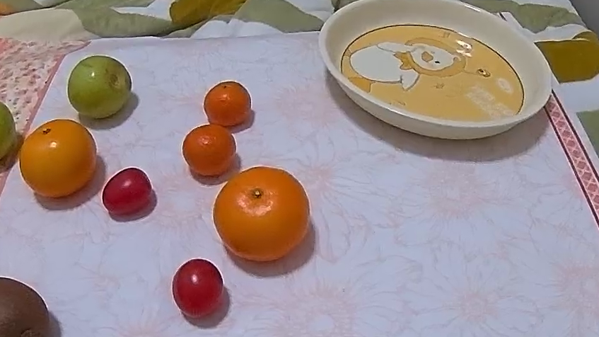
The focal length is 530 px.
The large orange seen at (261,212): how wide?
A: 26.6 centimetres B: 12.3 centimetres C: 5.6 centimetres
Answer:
C
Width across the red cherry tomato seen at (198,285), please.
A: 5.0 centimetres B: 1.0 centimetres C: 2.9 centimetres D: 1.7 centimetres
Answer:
C
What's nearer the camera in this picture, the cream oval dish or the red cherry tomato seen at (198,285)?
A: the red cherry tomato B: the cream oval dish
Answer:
A
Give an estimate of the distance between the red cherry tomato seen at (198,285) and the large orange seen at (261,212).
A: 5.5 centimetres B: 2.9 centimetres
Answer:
A
